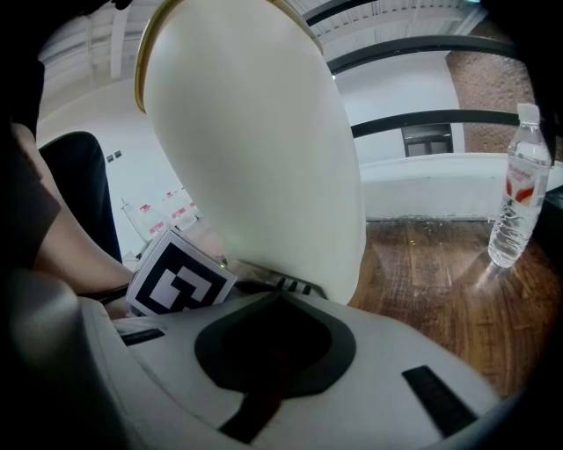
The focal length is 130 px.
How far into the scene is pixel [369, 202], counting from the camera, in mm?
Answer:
approx. 322mm
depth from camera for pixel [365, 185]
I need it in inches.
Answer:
approx. 12.2in
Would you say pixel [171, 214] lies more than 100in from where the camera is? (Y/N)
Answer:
N
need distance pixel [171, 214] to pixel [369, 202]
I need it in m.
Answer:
approx. 2.235m
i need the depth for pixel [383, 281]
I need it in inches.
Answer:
approx. 7.3in
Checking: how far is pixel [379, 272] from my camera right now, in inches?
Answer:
approx. 8.0in
